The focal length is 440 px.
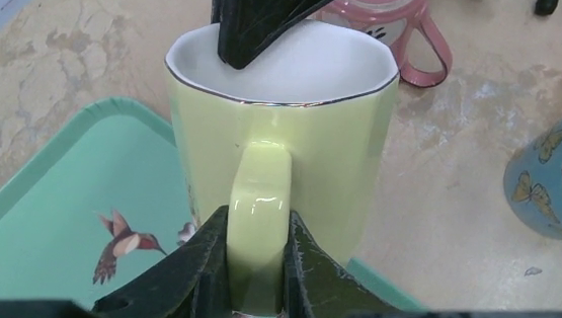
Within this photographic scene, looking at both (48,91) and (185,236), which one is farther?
(48,91)

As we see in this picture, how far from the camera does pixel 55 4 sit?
0.46 meters

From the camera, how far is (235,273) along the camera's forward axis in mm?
114

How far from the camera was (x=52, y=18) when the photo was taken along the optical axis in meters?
0.46

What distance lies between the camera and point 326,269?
93 millimetres

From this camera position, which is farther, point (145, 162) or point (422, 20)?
point (145, 162)

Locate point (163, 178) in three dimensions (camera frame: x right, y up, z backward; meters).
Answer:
(-0.104, -0.017, -0.385)

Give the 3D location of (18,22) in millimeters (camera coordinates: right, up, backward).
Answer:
(-279, 145, -456)

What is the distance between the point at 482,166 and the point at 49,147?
1.267 ft

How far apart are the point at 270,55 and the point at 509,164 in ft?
0.93

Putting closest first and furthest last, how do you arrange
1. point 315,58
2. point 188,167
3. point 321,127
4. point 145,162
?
point 321,127, point 188,167, point 315,58, point 145,162

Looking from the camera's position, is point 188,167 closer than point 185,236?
Yes

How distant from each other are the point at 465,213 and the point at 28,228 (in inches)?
14.71

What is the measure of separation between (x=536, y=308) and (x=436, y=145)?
0.15 meters

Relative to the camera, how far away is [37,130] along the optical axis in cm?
41.0

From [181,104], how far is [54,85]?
346 mm

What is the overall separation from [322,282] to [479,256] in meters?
0.32

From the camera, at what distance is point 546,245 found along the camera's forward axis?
0.36m

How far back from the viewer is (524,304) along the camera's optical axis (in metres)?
0.34

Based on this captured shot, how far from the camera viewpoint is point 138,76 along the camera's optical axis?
42.7 centimetres

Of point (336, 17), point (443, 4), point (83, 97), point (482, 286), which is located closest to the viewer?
point (336, 17)

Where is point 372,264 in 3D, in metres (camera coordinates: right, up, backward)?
(0.074, -0.086, -0.358)

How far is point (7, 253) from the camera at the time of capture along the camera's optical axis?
365mm
